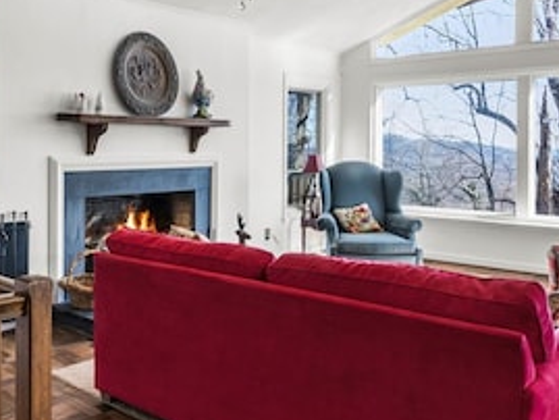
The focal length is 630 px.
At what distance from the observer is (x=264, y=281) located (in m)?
2.48

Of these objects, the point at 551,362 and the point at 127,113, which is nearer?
the point at 551,362

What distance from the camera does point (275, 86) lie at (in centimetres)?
652

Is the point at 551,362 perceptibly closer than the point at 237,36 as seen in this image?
Yes

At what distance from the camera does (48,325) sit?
158 centimetres

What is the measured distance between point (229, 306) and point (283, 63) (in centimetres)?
450

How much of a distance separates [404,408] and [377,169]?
455cm

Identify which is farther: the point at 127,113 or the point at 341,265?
the point at 127,113

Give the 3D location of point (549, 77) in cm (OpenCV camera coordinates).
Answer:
(248, -129, 650)

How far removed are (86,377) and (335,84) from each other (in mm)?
4979

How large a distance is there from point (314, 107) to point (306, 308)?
17.1 feet

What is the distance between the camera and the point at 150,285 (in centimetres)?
276

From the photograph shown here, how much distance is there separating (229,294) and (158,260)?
433mm

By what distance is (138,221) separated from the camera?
17.2 ft

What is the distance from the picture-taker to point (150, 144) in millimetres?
5027

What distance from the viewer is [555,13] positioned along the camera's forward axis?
6417mm

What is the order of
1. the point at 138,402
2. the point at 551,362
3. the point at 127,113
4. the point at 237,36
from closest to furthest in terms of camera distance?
the point at 551,362
the point at 138,402
the point at 127,113
the point at 237,36

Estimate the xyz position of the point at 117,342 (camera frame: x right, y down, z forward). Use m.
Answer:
(-0.77, 0.62, 2.94)

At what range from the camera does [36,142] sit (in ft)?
13.4

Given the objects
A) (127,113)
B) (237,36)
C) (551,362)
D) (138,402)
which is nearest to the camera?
(551,362)

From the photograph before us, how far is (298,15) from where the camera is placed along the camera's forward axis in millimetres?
5940

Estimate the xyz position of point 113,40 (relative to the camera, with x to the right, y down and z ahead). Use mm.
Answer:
(-1272, -1304, 4573)

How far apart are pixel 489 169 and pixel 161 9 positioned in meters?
3.79
